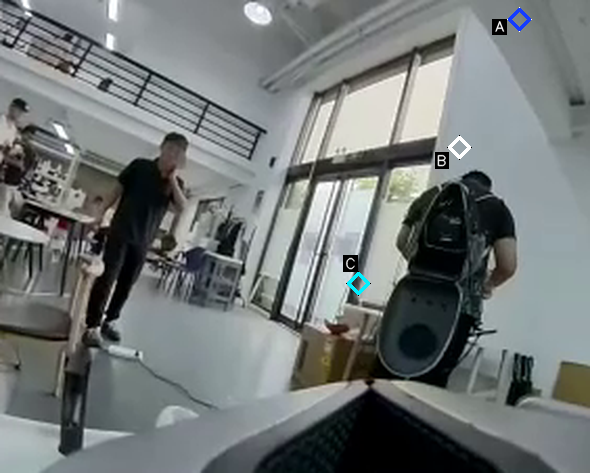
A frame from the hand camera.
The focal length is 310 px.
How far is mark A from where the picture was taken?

1.12 meters

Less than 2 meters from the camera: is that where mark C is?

No

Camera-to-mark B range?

2.65 meters

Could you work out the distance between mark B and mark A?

1.62 meters

